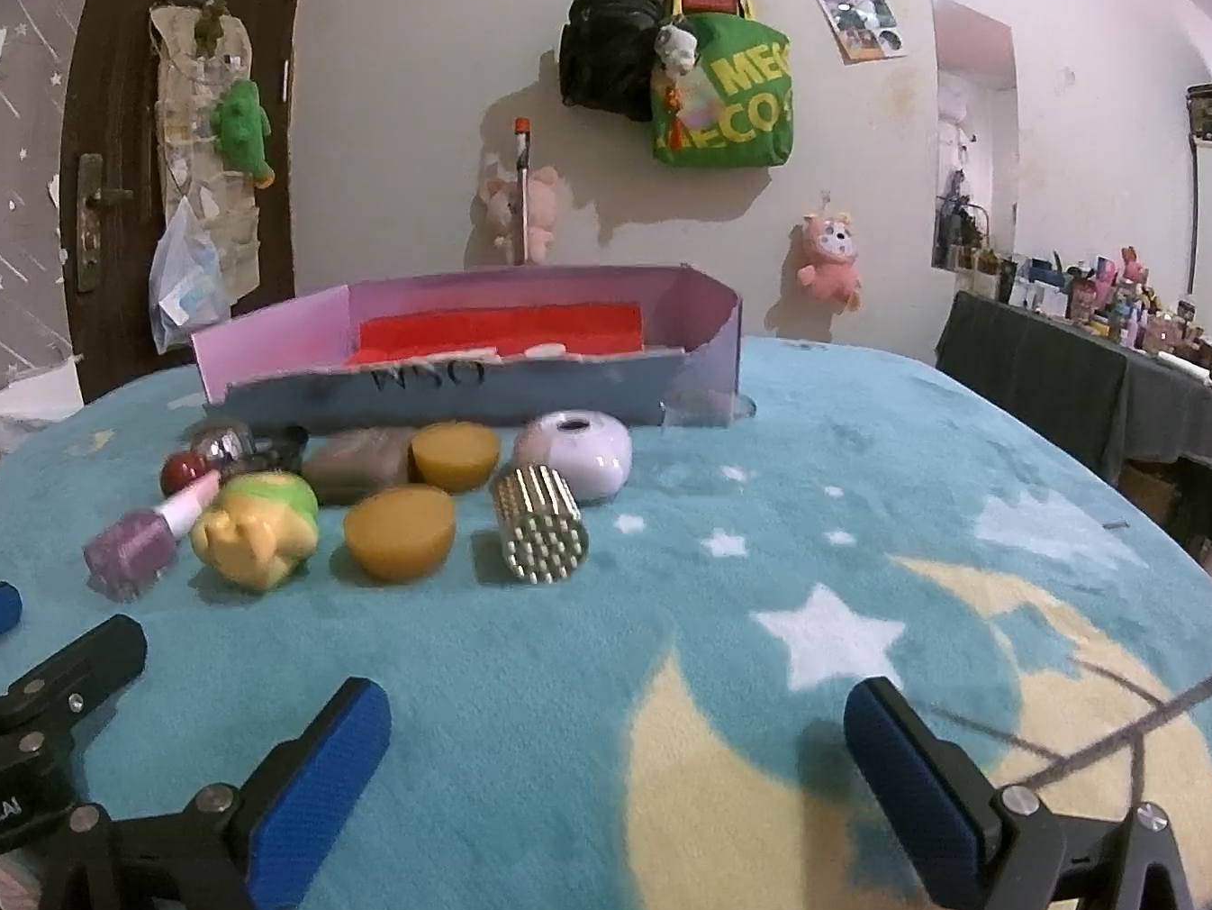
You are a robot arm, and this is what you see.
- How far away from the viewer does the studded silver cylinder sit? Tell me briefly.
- About 6.2 in from the camera.
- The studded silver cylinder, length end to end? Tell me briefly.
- 1.5 in, roughly.
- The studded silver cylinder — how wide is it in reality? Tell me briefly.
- I'd say 1.0 in.
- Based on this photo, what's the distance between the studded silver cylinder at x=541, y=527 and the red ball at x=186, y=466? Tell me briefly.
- Around 7.5 in, point to point.
